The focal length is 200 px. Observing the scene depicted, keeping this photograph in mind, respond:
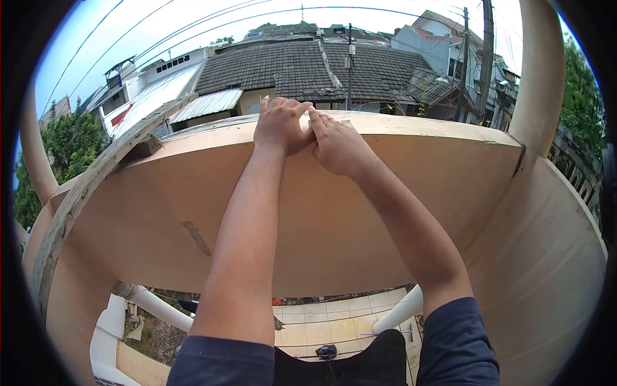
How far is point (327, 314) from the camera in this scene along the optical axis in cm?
308.9

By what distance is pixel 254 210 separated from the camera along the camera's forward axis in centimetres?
23.0

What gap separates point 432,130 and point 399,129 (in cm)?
10.1

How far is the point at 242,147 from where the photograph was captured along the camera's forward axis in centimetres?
38.7

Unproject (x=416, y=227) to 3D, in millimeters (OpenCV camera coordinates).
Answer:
(145, 48, 250)

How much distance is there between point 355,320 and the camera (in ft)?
9.079

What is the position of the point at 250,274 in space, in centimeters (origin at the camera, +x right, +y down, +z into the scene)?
(-6.4, 7.9, 17.4)

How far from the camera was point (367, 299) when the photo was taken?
3.252 m

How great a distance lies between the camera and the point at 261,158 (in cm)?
30.9

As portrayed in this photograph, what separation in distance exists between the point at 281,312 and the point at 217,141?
138.79 inches

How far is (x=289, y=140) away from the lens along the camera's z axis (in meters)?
0.346

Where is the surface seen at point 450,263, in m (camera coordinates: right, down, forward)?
(0.202, 0.105, 0.229)

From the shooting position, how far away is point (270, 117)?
1.166 ft

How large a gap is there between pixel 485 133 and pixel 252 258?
0.791 m

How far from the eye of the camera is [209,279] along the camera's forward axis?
0.534ft
